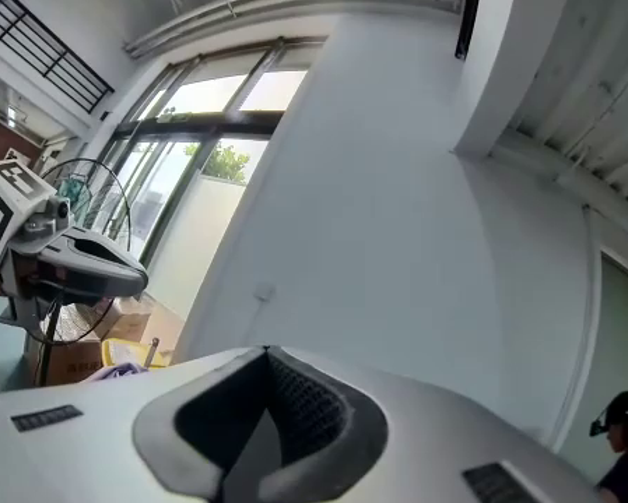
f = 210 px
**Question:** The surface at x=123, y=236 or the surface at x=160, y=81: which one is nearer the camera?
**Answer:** surface at x=123, y=236

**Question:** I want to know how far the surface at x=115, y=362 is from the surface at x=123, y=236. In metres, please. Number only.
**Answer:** 1.52

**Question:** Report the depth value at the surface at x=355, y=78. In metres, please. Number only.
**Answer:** 1.32

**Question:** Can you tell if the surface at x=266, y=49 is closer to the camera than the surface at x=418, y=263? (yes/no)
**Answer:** no

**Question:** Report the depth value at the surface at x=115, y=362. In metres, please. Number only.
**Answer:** 0.69

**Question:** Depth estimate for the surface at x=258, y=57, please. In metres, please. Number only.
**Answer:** 2.05

